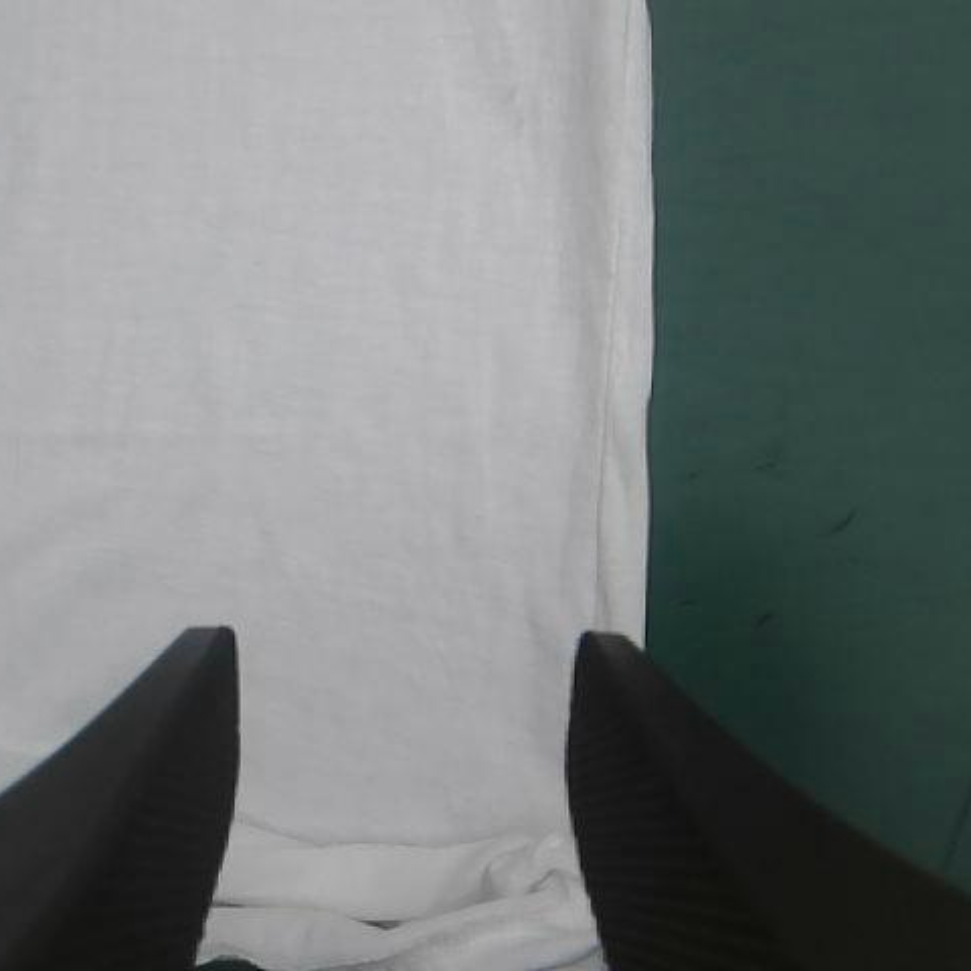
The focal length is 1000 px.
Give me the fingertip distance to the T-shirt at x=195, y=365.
The gap is 21.2 centimetres.
